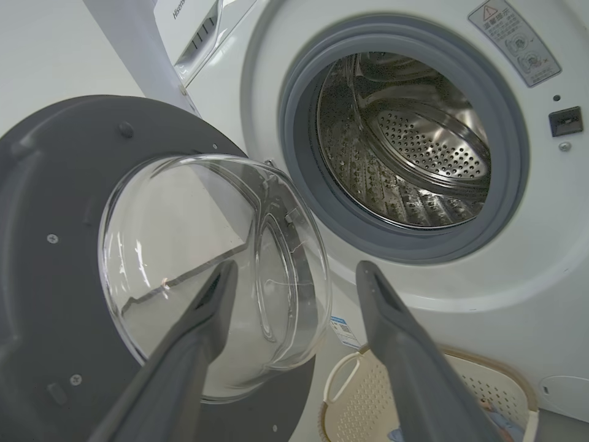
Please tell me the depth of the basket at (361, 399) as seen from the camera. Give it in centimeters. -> 54.1 cm
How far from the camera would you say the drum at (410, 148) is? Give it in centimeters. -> 61.1 cm
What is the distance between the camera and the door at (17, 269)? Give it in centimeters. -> 17.7 cm
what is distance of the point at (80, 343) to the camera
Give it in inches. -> 7.7 in
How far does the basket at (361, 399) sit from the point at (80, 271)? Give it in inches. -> 20.2 in
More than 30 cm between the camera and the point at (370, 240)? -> yes
